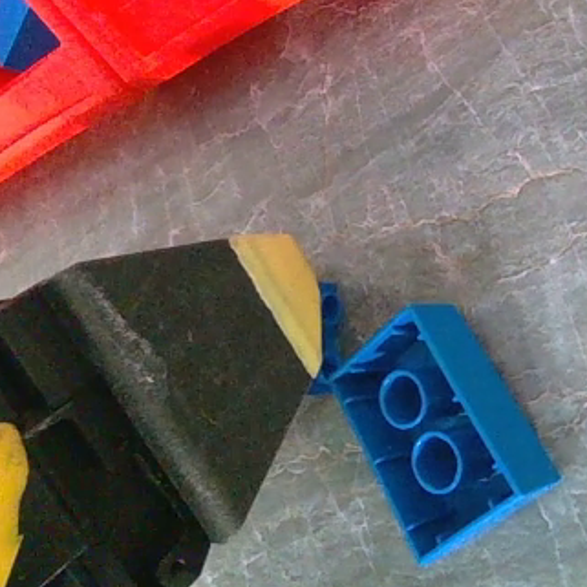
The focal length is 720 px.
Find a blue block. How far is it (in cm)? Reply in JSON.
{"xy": [456, 454], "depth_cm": 16.4}
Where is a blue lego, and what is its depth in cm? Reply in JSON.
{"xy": [17, 37], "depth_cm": 29.6}
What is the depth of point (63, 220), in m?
0.318
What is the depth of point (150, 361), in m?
0.127
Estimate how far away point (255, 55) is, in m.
0.250
